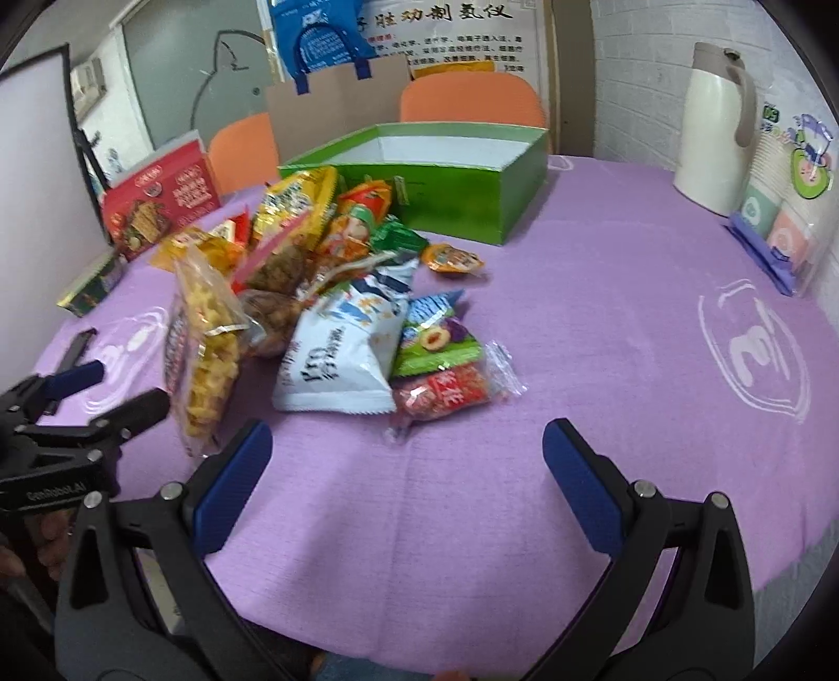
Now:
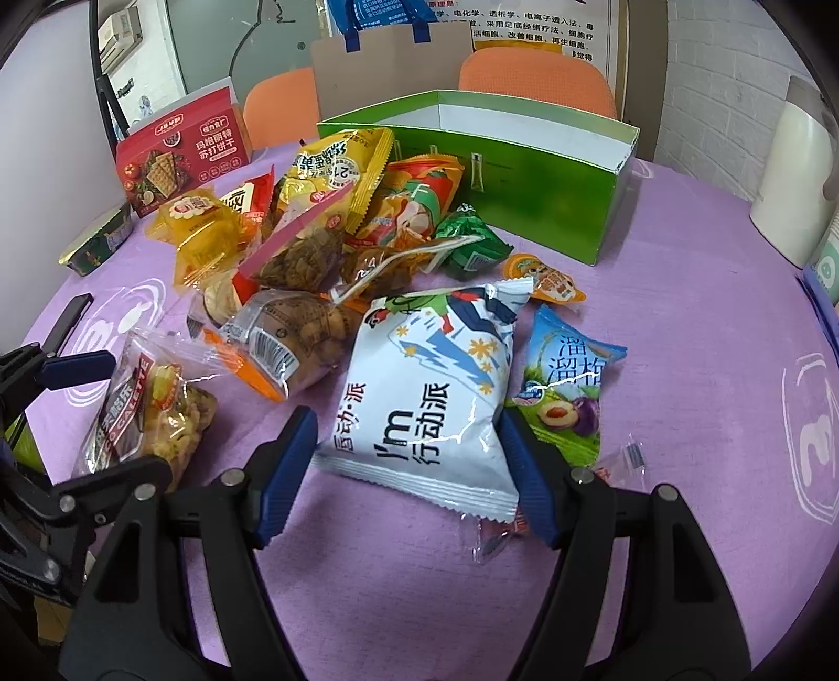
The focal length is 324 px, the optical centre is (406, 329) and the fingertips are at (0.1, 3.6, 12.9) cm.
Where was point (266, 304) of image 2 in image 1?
[248, 297]
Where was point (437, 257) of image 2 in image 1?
[371, 255]
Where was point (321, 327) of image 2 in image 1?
[286, 315]
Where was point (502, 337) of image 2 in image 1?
[392, 299]
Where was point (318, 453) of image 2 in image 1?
[275, 396]
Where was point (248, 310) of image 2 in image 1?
[239, 302]
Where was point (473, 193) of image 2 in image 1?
[403, 207]
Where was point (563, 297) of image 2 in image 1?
[467, 267]
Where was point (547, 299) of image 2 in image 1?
[454, 270]
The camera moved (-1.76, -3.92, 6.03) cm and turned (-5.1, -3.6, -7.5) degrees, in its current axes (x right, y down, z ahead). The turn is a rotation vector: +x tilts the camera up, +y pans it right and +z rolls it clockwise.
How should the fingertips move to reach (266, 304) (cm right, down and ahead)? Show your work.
Match in image 1: (248, 297)
Lens distortion: too large to triangulate
Estimated depth ~ 12.9 cm
Right of the camera ~ -6.0 cm
Down from the camera ~ -1.1 cm
Offset = (right, down, depth) - fingertips = (-6.0, -1.1, 12.9) - (0.1, 3.6, 12.9) = (-6.1, -4.7, 0.0) cm
Between the fingers? no
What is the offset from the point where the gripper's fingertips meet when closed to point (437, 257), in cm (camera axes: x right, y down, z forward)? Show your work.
Match in image 1: (371, 255)
Lens distortion: small
With the camera's turn undone = (371, 255) rotated by (5.1, 3.6, 7.5) degrees = (403, 222)
Shift in y = 222 - 257 = -35 px
Pixels from centre = 222 - 329 = -107 px
Depth = (focal length * move down - pixels from centre * move ahead) / shift = (324 * (-3.92) - (-107) * 6.03) / (-35) = (-1270.08 - (-645.21)) / (-35) = -624.87 / (-35) = 17.9 cm
Right of the camera = (x - centre x) * depth / focal length = (437 - 406) * 17.9 / 324 = 1.7 cm
Down from the camera = (y - centre y) * depth / focal length = (257 - 329) * 17.9 / 324 = -4.0 cm
Offset = (right, down, depth) - fingertips = (1.7, -4.0, 17.9) - (0.1, 3.6, 12.9) = (1.6, -7.6, 5.0) cm
Between the fingers? no
